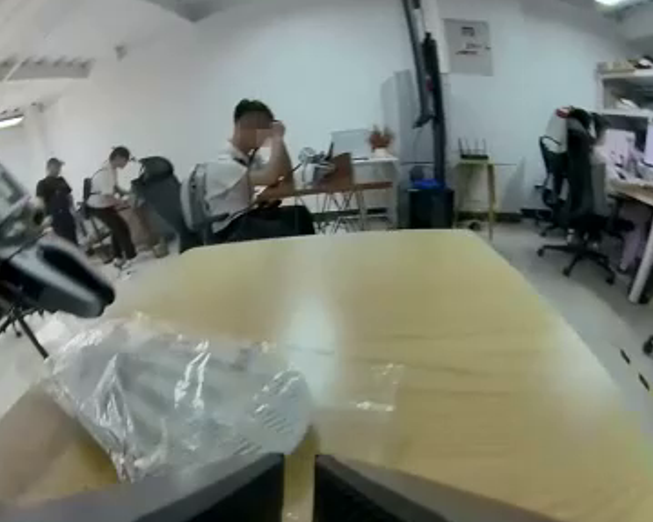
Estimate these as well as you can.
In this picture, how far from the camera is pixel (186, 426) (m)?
0.141 m

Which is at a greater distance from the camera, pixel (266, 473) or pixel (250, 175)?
pixel (250, 175)

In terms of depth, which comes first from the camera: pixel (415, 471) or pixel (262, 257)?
pixel (415, 471)

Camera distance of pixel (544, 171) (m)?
2.809 m

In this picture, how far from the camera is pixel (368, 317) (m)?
0.293 m

